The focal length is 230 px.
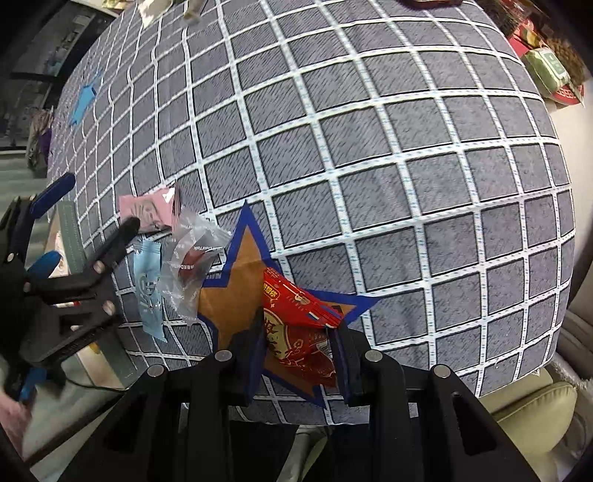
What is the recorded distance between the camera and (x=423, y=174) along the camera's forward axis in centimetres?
13.1

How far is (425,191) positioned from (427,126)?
0.048 m

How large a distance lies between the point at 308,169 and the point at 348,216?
42 mm

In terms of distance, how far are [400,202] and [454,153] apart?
0.190ft

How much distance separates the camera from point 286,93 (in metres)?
0.145

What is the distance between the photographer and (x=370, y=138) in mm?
136

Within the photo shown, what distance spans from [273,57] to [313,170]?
11.1 centimetres

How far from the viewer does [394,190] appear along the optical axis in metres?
0.138

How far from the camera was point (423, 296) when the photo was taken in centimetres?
14.3

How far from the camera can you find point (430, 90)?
0.117 m

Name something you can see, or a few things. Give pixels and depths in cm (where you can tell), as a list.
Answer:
- light blue packet [150,293]
- grey checked cloth [370,166]: 14.0 cm
- clear packet [192,259]
- red snack packet [296,318]
- pink packet [148,212]

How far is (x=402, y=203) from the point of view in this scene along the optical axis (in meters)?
0.138

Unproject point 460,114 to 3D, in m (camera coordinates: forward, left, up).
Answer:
(0.115, -0.120, 0.099)

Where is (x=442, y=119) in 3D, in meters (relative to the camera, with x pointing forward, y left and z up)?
(0.120, -0.103, 0.093)

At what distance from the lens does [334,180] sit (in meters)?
0.147
